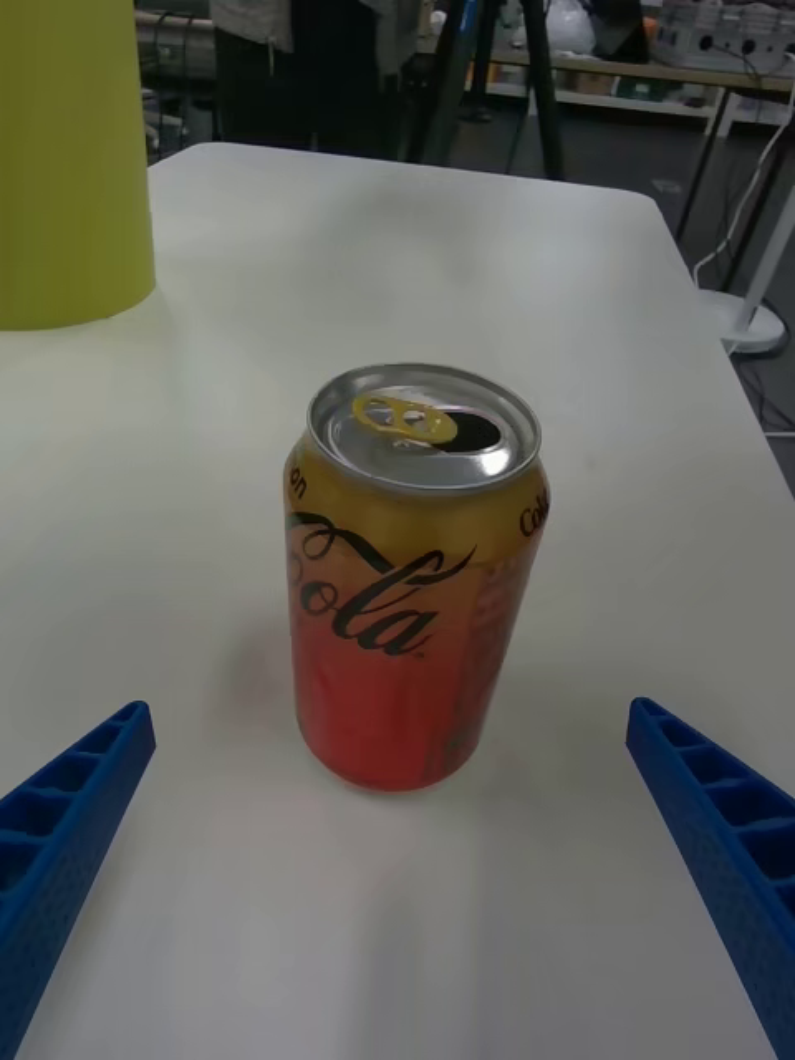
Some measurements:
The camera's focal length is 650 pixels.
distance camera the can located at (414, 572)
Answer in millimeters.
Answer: 145 mm.
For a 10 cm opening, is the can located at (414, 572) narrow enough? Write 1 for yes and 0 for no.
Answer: 1
